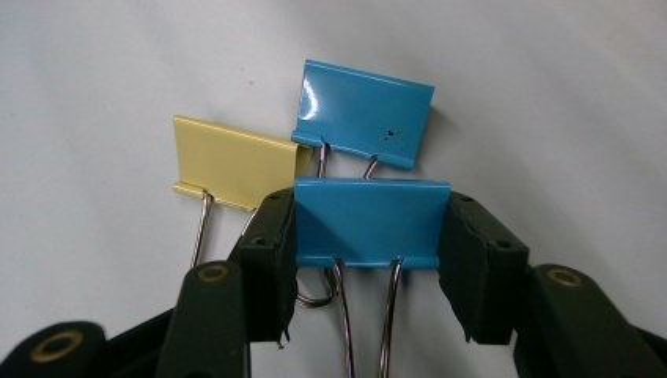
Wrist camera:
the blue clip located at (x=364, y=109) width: 2.5 centimeters
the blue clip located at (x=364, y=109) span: 3.9 centimeters
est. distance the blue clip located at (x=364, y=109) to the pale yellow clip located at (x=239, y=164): 4.2 centimeters
